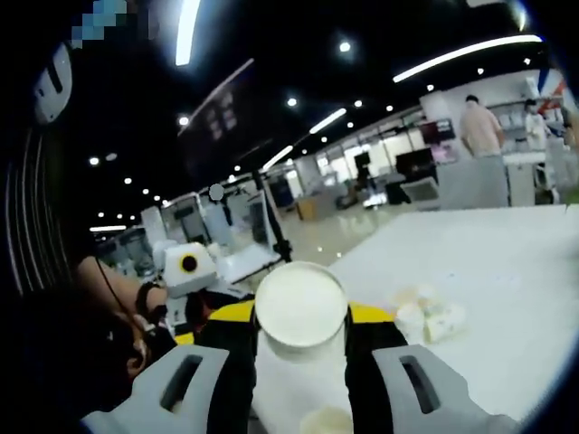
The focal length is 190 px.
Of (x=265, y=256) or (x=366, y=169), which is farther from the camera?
(x=366, y=169)

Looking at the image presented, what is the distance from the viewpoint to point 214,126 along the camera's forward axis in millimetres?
649

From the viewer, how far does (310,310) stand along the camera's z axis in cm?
9.6

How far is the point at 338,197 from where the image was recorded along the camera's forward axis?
5273 mm

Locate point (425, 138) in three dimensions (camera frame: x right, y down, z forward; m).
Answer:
(1.910, -1.235, 2.260)

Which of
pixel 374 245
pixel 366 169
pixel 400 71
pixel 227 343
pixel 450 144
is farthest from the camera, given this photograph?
pixel 366 169

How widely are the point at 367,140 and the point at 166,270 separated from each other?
5.715 metres

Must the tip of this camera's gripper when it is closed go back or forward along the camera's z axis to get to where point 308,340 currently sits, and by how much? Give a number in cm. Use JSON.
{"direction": "back", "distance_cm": 4.5}

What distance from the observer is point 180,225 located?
5118mm

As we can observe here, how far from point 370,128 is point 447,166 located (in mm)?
4817

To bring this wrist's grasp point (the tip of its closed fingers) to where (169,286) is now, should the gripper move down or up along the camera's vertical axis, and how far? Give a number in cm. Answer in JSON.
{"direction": "down", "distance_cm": 2.9}

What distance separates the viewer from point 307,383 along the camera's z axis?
0.930 ft

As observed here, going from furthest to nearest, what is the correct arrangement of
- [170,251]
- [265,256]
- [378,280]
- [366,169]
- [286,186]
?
[286,186] > [366,169] > [265,256] > [378,280] > [170,251]

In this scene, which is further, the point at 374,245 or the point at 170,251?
the point at 374,245

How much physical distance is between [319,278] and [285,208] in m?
5.591

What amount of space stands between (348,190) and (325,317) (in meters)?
5.377

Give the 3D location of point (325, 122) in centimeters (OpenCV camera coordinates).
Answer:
(66.8, -252.5, 448.0)

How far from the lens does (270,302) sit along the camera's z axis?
0.099 m

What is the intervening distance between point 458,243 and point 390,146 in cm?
512.1

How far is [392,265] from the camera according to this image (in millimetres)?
622

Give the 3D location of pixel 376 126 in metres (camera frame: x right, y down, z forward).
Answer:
(2.246, -2.736, 4.782)

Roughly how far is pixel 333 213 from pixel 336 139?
2.147m

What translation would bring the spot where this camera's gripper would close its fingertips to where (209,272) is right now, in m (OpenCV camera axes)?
(-0.133, 0.016, 0.106)

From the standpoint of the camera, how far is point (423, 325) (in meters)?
0.270

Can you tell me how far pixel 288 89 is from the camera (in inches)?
116.95

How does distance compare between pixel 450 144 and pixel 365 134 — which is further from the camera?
pixel 365 134

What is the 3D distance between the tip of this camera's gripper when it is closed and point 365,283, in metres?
0.528
